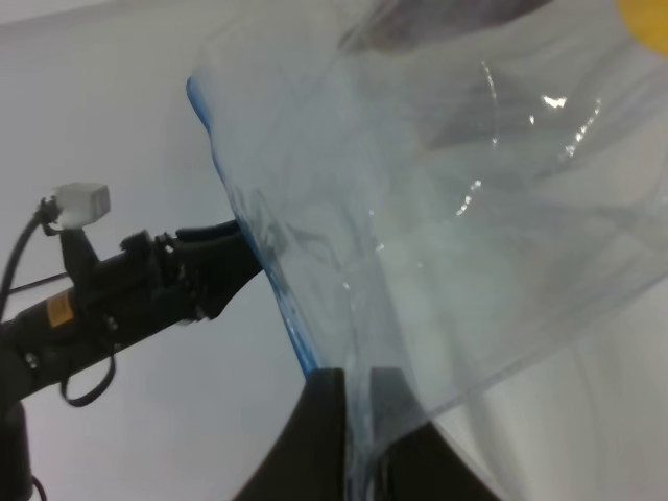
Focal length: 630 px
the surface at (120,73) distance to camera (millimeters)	514
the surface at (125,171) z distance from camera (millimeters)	508
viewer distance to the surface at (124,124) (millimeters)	511
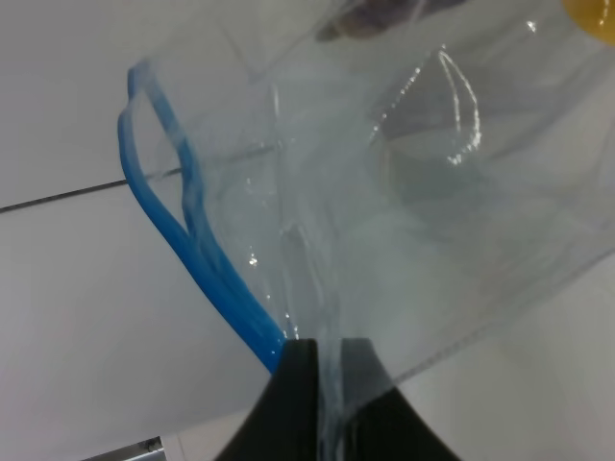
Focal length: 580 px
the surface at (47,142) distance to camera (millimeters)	411
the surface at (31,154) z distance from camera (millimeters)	409
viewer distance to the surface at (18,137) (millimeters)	409
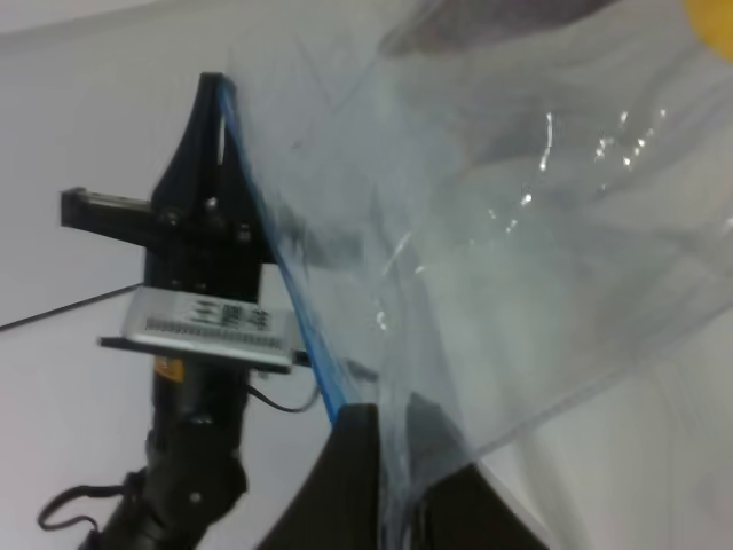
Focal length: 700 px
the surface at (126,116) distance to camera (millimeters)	487
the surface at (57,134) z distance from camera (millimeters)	484
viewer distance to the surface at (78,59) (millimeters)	494
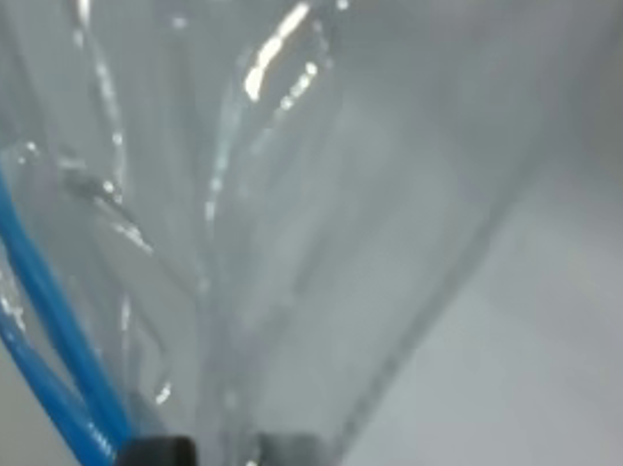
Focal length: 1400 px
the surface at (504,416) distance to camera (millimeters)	171
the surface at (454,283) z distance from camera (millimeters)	173
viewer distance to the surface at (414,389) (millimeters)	186
